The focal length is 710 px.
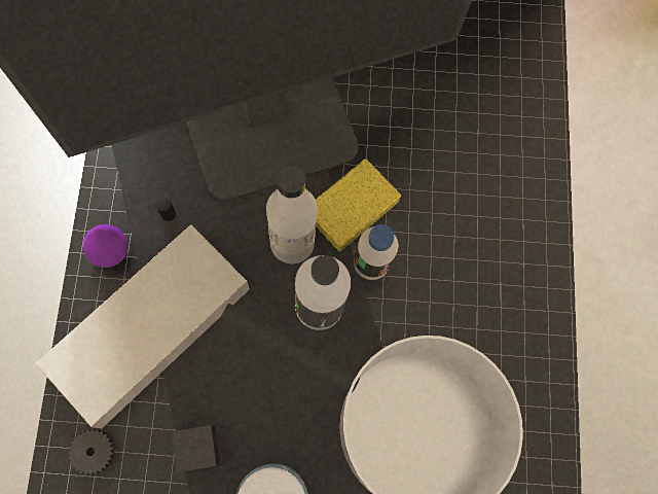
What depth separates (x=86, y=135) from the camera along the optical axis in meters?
0.842

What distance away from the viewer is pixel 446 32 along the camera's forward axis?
3.016ft

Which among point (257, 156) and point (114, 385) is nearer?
point (114, 385)

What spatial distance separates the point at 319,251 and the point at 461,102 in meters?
0.306

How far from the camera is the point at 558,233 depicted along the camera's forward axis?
989mm

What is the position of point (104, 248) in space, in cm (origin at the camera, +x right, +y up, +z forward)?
(-28.6, -0.2, 89.8)

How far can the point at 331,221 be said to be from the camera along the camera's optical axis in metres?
0.946

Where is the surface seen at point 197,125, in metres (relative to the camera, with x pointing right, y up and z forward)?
(-0.185, 0.172, 0.999)

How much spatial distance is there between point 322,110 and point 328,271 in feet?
1.114

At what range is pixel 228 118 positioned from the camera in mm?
1004

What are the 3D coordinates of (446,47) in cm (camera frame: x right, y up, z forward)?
(17.5, 29.5, 106.3)

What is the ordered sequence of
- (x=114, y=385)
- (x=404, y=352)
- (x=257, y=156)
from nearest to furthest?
(x=114, y=385)
(x=404, y=352)
(x=257, y=156)

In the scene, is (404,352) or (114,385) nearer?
(114,385)

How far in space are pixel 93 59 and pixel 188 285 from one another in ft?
1.006

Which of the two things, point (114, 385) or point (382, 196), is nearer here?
point (114, 385)

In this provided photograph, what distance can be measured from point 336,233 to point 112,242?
29.0cm

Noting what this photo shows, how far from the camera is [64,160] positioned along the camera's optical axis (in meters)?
1.715

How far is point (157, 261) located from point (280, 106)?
26.9cm

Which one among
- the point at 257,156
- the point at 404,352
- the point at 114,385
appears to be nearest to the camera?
the point at 114,385

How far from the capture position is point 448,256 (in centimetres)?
97.2

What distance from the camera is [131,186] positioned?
979mm

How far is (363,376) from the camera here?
0.917 metres

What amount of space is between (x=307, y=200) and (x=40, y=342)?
3.416ft
